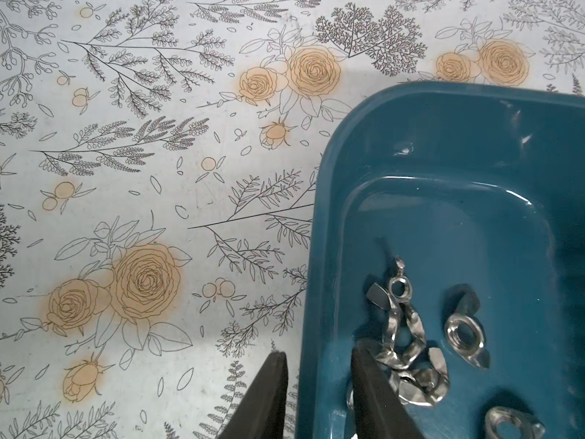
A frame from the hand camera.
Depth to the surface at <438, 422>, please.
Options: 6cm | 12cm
12cm
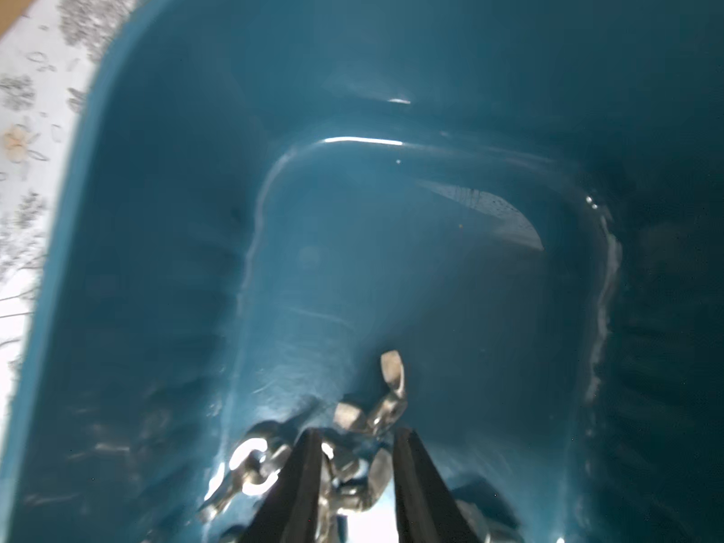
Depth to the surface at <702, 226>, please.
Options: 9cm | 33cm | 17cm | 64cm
9cm
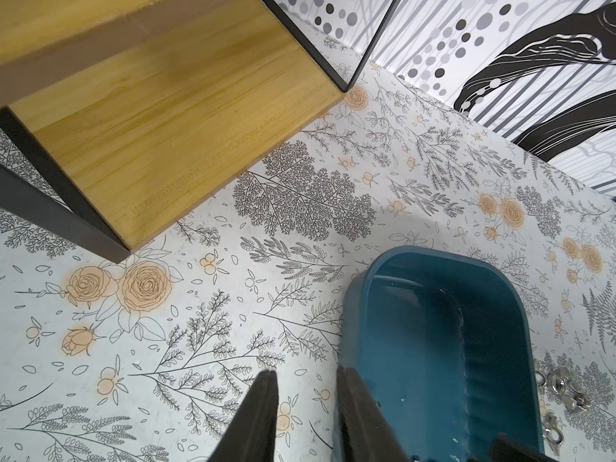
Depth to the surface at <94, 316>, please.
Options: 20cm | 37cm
20cm
